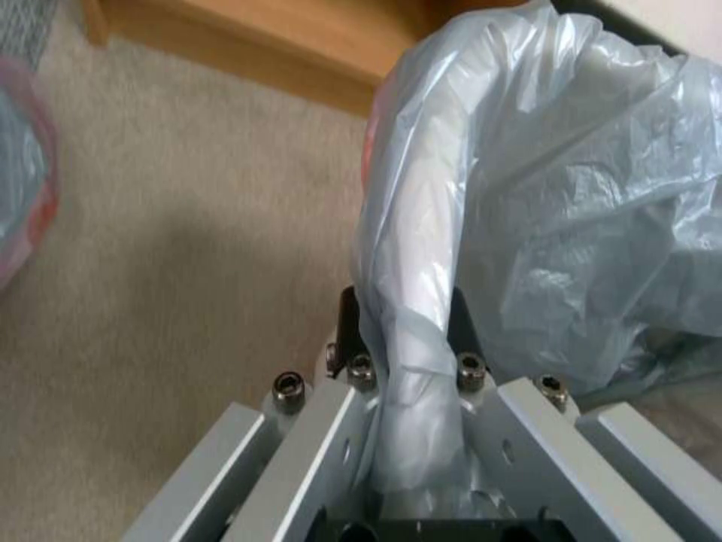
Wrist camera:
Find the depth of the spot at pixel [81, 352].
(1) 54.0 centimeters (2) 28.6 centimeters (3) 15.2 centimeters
(2) 28.6 centimeters
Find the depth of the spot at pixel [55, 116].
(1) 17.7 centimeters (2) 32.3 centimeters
(2) 32.3 centimeters
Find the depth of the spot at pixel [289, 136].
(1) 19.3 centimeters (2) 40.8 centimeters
(2) 40.8 centimeters
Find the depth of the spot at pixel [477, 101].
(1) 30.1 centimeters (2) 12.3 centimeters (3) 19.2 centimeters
(2) 12.3 centimeters
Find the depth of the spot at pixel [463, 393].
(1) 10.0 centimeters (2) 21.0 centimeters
(1) 10.0 centimeters
